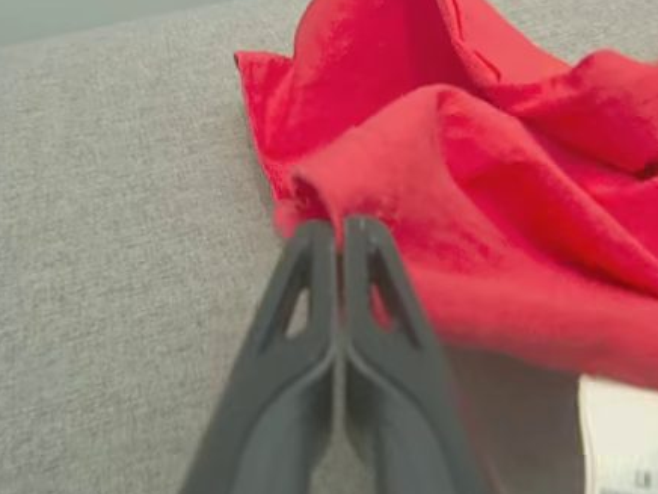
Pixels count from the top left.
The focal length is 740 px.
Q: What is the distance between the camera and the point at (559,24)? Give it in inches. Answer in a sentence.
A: From the viewpoint of this photo, the point at (559,24) is 12.5 inches away.
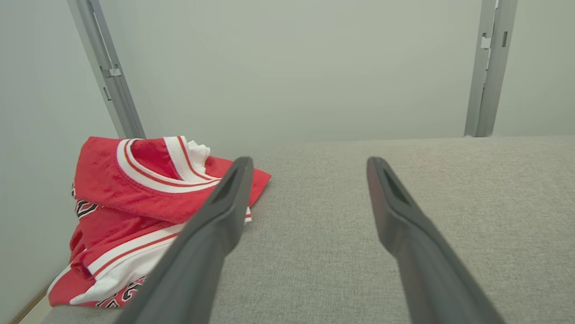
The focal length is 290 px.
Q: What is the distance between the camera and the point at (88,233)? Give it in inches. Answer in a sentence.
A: From the viewpoint of this photo, the point at (88,233) is 11.9 inches away.
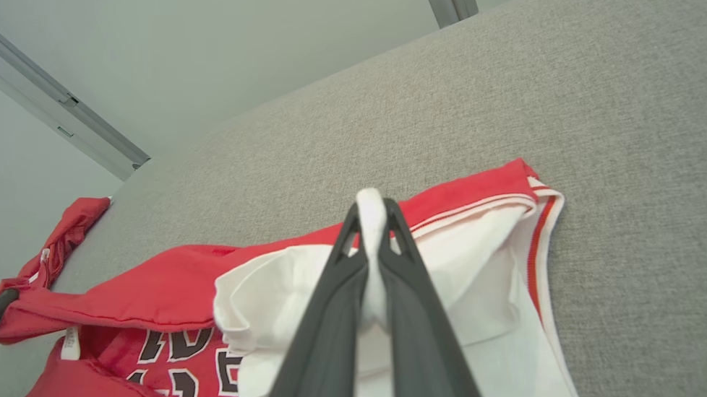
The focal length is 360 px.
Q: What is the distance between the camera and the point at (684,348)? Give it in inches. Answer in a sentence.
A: From the viewpoint of this photo, the point at (684,348) is 4.7 inches away.
